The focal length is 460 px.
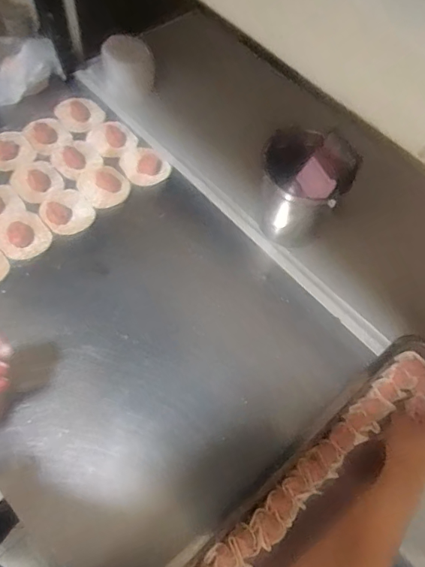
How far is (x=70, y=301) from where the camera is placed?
0.651 m

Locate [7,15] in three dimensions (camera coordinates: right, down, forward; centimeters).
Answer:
(-37.5, -49.0, 86.9)

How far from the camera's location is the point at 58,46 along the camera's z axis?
0.865 meters

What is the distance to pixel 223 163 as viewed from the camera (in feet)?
3.183

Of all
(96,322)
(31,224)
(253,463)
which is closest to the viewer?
(253,463)

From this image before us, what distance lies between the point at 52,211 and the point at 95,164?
0.117 metres

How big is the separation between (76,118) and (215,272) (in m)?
0.401

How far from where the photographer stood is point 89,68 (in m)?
0.883

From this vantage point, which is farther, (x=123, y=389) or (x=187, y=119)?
(x=187, y=119)

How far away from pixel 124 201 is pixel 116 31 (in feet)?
1.133

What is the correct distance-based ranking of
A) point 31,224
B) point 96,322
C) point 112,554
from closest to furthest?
point 112,554 < point 96,322 < point 31,224

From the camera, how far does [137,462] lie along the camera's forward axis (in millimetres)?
553

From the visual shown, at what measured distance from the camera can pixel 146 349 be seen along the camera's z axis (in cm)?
63.2

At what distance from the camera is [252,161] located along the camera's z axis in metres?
0.956

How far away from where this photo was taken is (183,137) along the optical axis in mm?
957

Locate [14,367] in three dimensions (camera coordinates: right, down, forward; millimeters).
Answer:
(-259, 111, 595)

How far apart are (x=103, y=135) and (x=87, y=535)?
62.2 cm

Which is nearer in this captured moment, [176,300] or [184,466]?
[184,466]

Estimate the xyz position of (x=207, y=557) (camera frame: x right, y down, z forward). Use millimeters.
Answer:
(-5, 295, 474)

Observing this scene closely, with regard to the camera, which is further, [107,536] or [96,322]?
[96,322]

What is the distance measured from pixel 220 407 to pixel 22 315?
11.86 inches

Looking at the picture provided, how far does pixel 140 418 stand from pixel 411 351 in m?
0.370

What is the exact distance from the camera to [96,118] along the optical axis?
837 mm
